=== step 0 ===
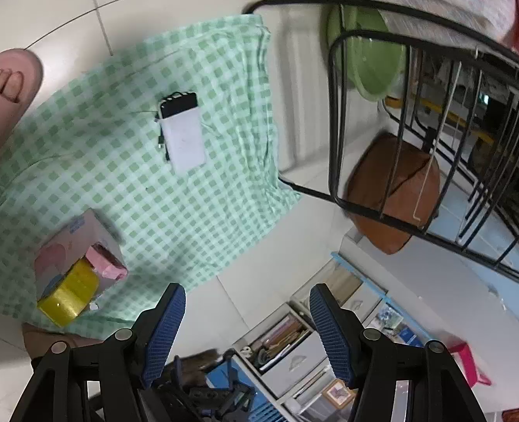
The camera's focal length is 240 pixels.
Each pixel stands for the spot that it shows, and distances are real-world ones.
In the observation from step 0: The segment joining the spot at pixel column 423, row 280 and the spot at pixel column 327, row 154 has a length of 134.7 centimeters.
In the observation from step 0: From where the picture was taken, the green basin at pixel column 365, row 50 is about 65.3 centimeters away.
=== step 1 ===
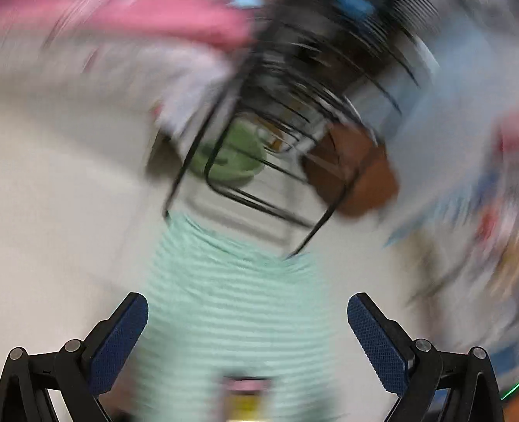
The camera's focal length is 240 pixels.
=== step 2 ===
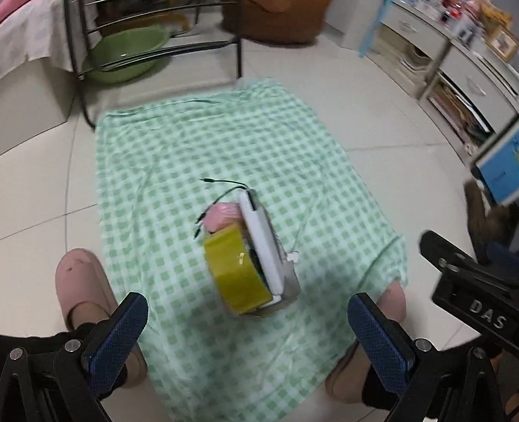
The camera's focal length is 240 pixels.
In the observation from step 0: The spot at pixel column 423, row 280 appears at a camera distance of 151.1 centimeters.
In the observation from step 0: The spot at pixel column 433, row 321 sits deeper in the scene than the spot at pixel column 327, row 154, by 32.7 centimeters.
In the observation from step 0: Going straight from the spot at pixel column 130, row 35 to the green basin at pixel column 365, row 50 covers 74.3 centimeters.
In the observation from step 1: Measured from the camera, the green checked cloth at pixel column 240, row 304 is 68.7 centimeters away.
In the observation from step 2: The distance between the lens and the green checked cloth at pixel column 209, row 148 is 47.9 centimeters.
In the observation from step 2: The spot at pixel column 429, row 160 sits 65.4 centimeters from the camera.
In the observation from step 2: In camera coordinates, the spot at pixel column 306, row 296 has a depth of 36.6 centimeters.
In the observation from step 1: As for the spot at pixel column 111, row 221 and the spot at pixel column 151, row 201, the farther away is the spot at pixel column 151, row 201.
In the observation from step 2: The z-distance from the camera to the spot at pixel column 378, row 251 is 40.9 centimeters.
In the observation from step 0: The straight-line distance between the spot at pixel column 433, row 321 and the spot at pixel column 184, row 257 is 188.4 centimeters.
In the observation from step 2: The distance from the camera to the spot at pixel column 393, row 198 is 52.0 centimeters.
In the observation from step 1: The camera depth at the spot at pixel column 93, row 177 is 66.0 centimeters.
